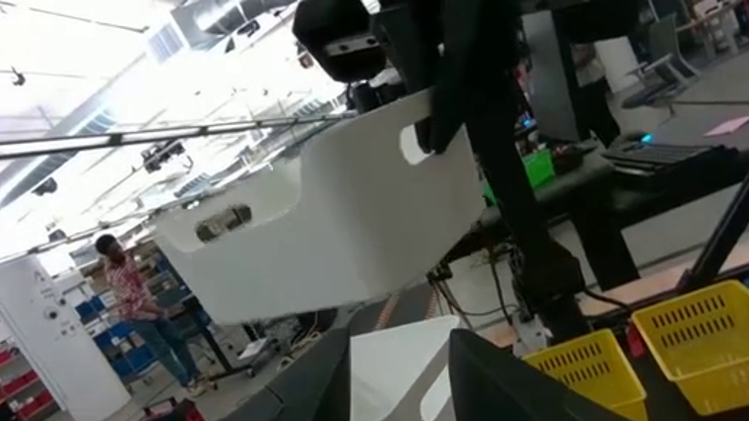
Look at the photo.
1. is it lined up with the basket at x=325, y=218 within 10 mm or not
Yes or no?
No
